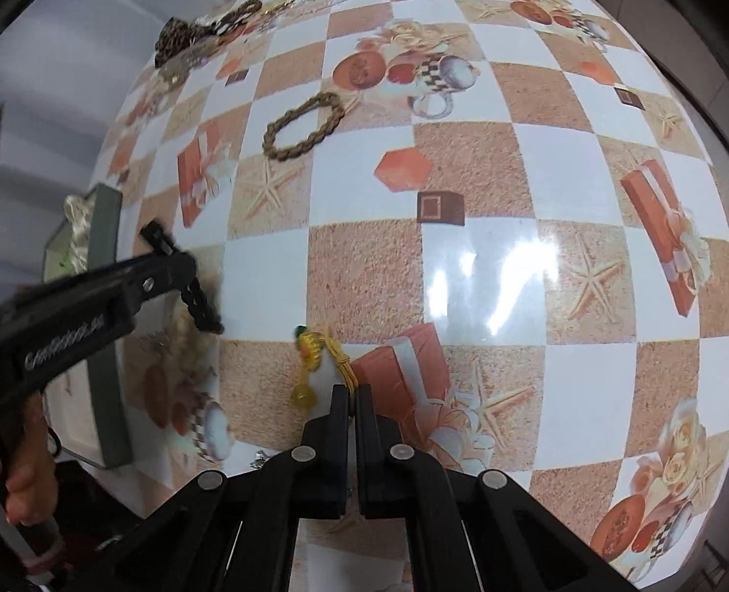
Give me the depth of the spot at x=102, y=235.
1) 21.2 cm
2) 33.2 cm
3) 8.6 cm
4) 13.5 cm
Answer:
1)
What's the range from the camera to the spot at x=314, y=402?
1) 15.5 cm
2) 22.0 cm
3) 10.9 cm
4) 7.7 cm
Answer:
1)
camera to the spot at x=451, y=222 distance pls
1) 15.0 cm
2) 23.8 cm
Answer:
1)
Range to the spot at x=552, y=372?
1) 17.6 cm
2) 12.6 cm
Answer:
2)
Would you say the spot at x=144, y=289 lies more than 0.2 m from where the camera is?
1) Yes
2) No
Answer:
2)
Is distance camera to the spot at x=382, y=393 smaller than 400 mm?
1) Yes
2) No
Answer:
1)
